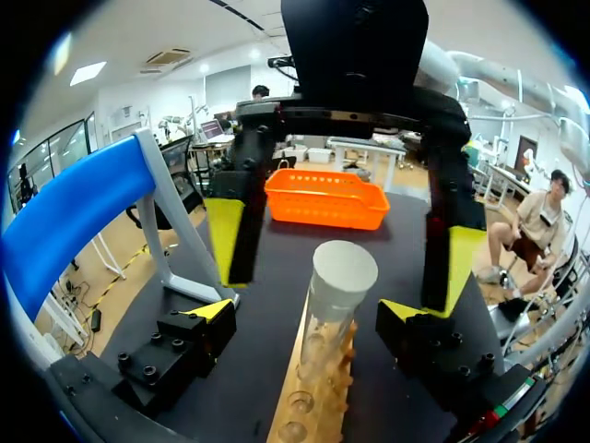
Query: What is the direct line distance between the spot at pixel 405,256 and the spot at pixel 355,186? I need it in mm. Leave out the unit.
Result: 240
Query: what's the real distance the spot at pixel 174,104 to the spot at pixel 337,156
I need it in mm. Leave out the unit.
Result: 4985
Query: From where this photo was taken, how far away is the spot at pixel 337,156? I need it in mm. Leave out the unit.
Result: 1735
Query: Checking: how far is the spot at pixel 174,104 from my camera right now? I need it in mm. Leave out the unit.
Result: 3561
